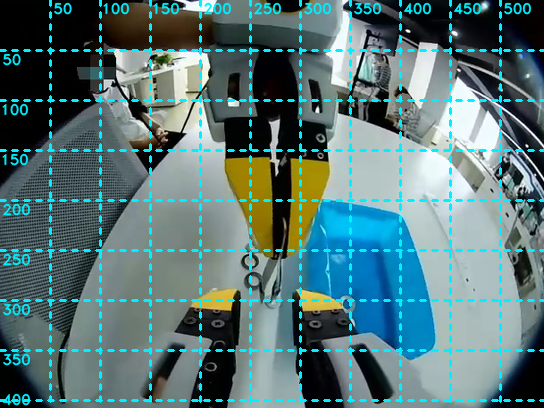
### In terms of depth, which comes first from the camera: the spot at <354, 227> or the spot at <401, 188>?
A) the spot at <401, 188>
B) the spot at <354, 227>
B) the spot at <354, 227>

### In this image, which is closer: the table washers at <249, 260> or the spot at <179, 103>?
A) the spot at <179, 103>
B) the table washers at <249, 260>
B) the table washers at <249, 260>

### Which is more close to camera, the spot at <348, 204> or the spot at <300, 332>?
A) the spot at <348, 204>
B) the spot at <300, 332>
B) the spot at <300, 332>

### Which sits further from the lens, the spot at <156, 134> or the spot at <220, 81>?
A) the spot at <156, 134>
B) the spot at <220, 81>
A) the spot at <156, 134>

